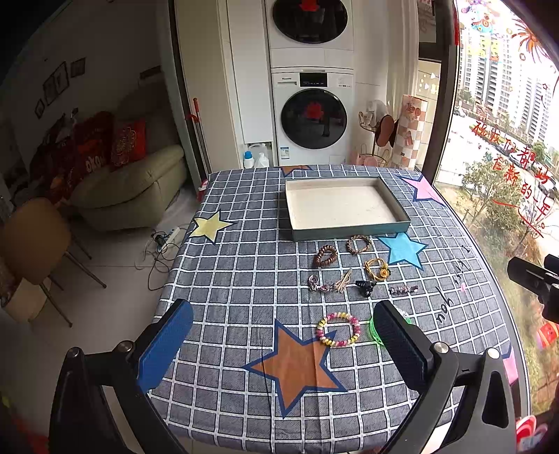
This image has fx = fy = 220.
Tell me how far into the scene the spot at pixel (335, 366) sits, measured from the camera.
The spot at pixel (335, 366) sits about 11.2 inches away.

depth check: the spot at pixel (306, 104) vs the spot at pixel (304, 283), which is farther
It's the spot at pixel (306, 104).

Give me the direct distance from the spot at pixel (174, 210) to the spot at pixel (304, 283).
About 55.3 inches apart.

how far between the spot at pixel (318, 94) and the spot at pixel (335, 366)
Roughly 62.4 inches.

